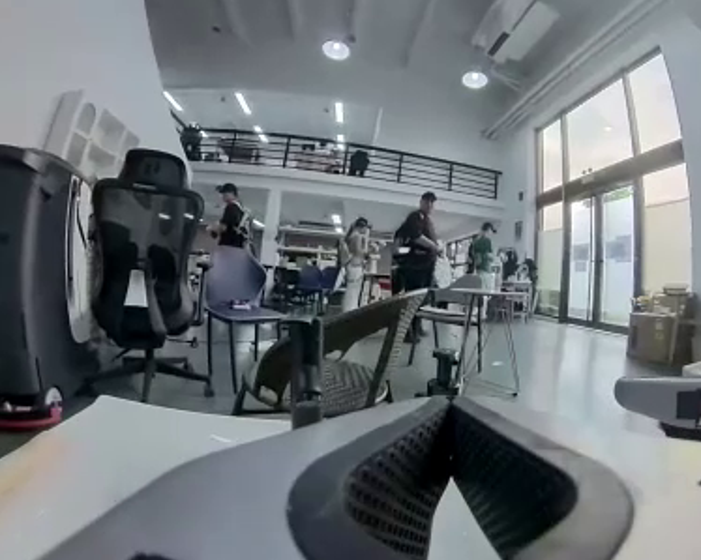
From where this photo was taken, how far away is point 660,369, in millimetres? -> 1476 millimetres
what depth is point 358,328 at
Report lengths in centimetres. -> 61.6 centimetres
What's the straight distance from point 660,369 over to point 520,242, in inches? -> 166.1 inches
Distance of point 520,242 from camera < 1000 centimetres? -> Yes
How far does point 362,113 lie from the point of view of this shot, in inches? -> 242.0 inches
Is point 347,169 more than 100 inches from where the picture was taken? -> Yes
